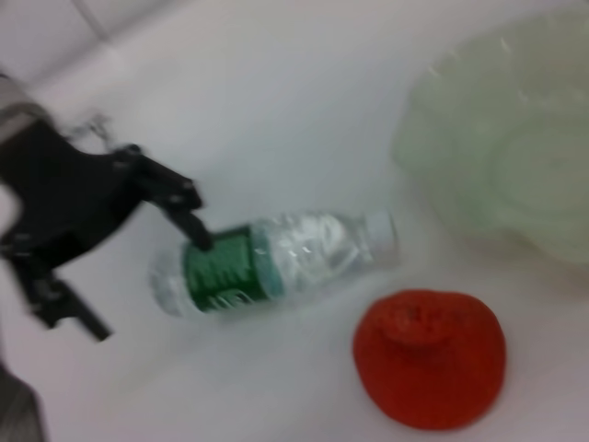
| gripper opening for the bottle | 0.059m |
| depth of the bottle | 0.388m |
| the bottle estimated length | 0.182m |
